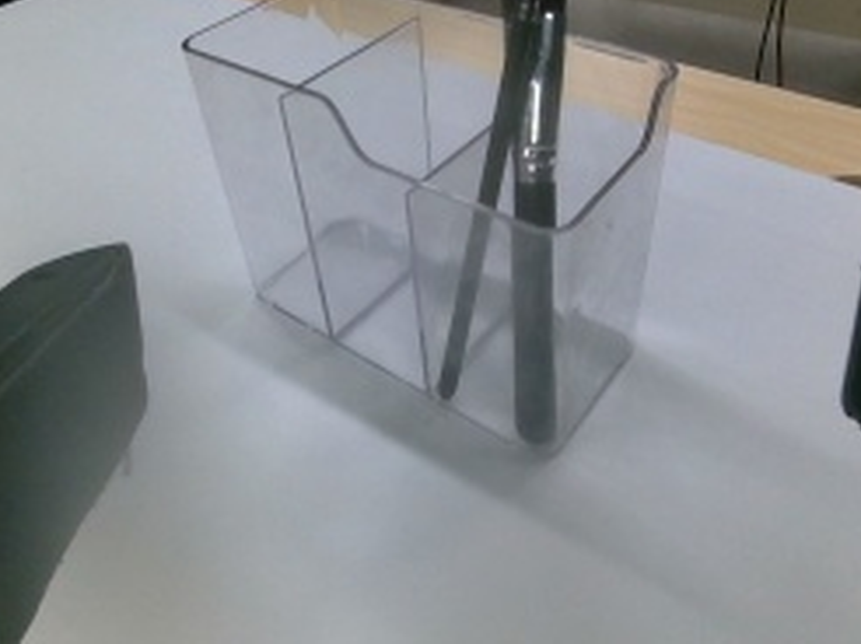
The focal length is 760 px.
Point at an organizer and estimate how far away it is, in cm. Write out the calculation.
Position in the image: (348, 75)
Edges: (219, 161), (644, 264)
Apparent size = √((644 - 219)² + (264 - 161)²) = 437 px
Physical size ≈ 13.1 cm
Distance from the camera = focal length · physical size / apparent size = 760 · 13.1 / 437 = 22.8 cm
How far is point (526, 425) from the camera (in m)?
0.21
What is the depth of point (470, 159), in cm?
20.2
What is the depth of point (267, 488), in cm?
21.6
